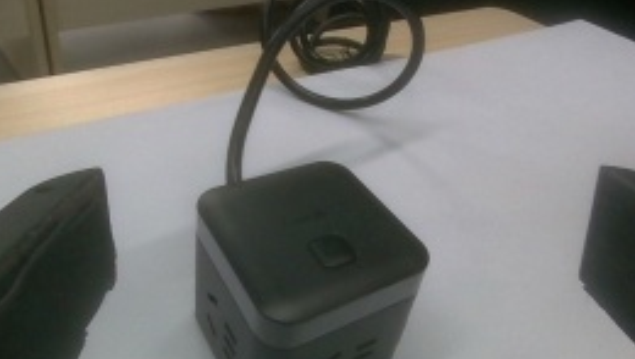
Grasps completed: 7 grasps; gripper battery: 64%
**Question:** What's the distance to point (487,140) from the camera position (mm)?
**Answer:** Approximately 339mm

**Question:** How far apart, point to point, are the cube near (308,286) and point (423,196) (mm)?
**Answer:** Approximately 148mm

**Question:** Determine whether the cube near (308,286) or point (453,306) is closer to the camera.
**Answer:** The cube near (308,286)

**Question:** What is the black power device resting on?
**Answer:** The black power device is on a white surface.

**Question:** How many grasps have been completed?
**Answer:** 7 grasps have been completed.

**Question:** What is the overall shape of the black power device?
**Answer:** A cube with rounded edges

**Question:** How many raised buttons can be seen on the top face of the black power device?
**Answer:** One button

